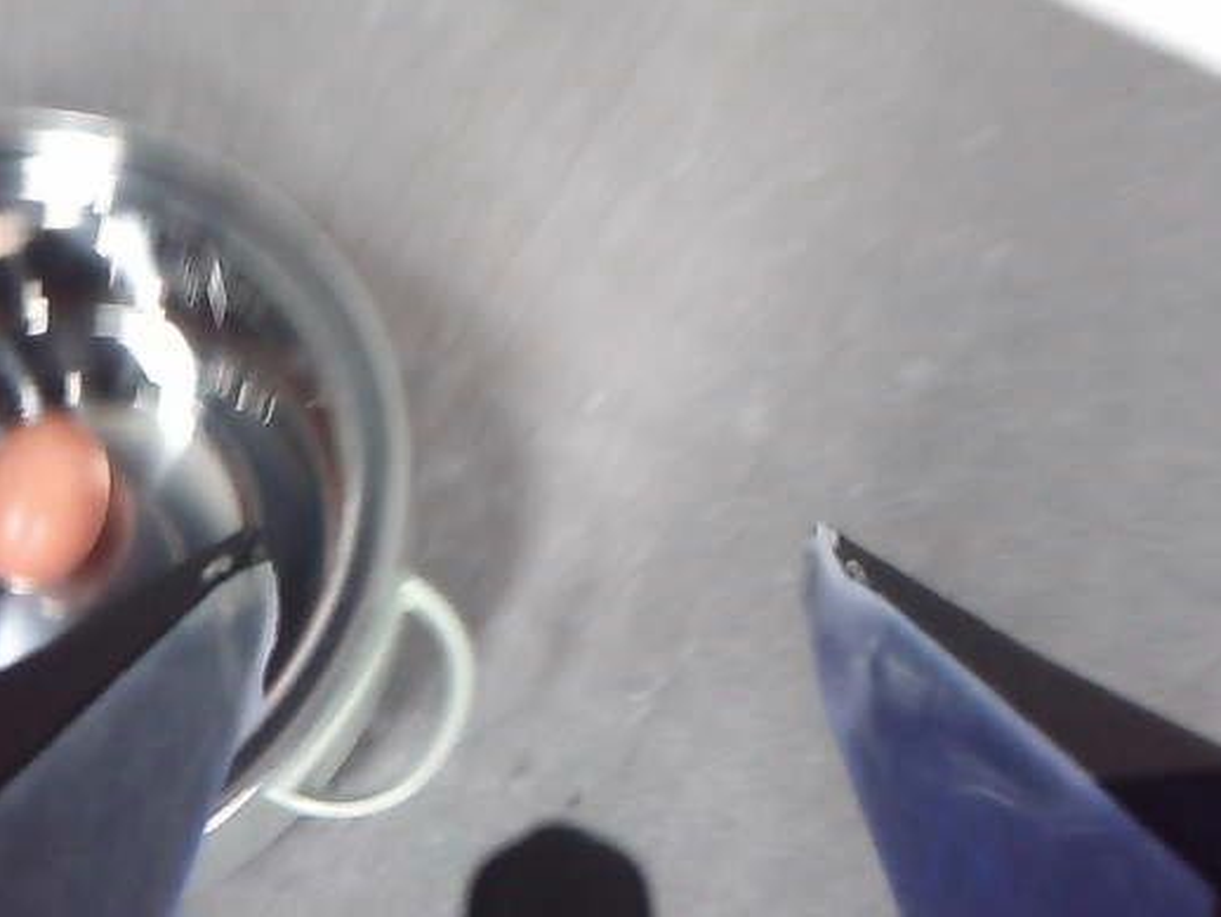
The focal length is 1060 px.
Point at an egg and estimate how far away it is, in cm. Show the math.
Pixel: (41, 500)
Edges: (40, 423), (40, 592)
Size in the image = 592 − 423 = 169 px
True size ≈ 5.8 cm
Distance from the camera = focal length × true size / size in the image = 1060 × 5.8 / 169 = 36.4 cm
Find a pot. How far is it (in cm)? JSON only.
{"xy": [371, 399], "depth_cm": 32.5}
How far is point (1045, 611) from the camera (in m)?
0.473
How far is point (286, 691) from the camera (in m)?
0.290
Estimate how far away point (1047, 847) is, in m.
0.077
